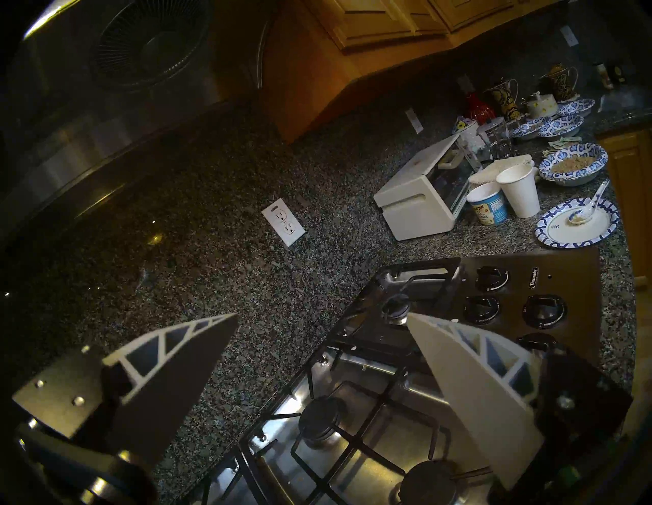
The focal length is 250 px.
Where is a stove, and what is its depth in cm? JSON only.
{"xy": [363, 426], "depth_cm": 34.7}
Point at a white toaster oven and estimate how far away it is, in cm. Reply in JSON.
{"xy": [422, 200], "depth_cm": 69.4}
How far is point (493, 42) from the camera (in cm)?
106.0
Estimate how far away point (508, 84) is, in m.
1.07
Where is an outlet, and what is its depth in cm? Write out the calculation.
Position in the image: (279, 216)
Edges: (270, 204), (296, 239)
Size in pixels = √((296 - 270)² + (239 - 204)²) = 44 px
Actual size ≈ 11.0 cm
Distance = focal length · actual size / size in pixels = 250 · 11.0 / 44 = 62.5 cm
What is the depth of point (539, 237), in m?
0.44
